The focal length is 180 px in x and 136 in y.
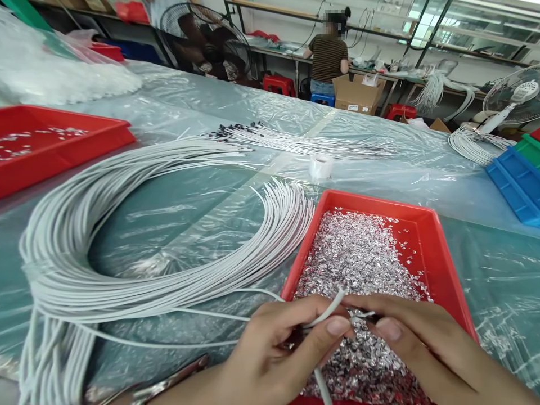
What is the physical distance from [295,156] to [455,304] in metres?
0.56

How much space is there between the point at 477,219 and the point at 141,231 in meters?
0.72

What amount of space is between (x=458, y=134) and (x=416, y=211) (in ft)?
2.36

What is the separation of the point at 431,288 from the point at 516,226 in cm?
38.0

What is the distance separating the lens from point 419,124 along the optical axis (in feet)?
3.37

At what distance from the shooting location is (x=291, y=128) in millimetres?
693

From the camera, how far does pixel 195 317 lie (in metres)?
0.27

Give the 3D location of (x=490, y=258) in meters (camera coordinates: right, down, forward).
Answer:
(0.441, 0.159, 0.232)

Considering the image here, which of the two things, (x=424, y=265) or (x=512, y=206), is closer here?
(x=424, y=265)

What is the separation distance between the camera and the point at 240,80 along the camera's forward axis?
299.1 cm

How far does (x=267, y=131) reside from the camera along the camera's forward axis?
0.66 m

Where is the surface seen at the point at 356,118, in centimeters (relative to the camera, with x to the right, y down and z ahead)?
(39.7, -53.9, 76.4)

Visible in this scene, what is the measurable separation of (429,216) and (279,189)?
34.1 cm

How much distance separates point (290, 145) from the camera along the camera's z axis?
1.953 ft

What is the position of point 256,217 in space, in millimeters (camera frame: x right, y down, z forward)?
(-23, 41, 391)

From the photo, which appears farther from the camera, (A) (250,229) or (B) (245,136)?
(B) (245,136)

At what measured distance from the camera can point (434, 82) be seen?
1331 mm

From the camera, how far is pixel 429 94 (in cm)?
138.0

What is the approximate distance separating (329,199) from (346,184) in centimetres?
12.4

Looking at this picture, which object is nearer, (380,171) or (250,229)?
(250,229)

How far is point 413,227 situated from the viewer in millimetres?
314
